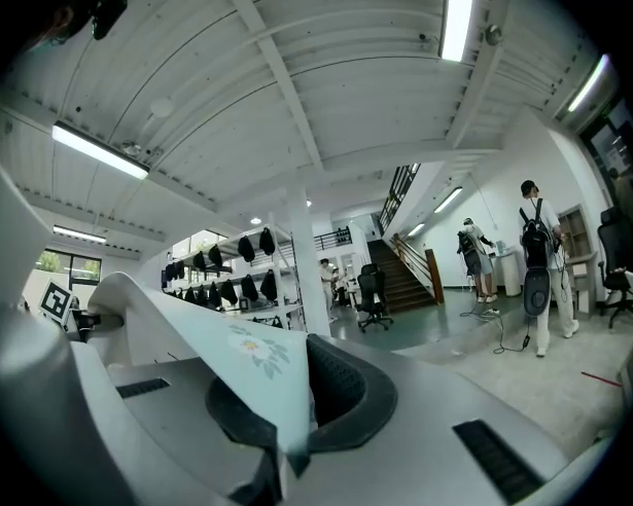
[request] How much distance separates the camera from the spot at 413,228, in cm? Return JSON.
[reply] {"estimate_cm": 424}
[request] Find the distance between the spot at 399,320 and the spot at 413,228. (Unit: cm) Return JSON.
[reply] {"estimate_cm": 292}
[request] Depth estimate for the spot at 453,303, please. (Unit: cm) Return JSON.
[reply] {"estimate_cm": 249}
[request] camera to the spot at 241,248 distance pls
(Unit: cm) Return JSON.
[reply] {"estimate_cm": 141}
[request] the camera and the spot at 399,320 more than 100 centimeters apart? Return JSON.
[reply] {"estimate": true}
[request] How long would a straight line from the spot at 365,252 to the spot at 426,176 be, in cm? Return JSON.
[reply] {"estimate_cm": 203}
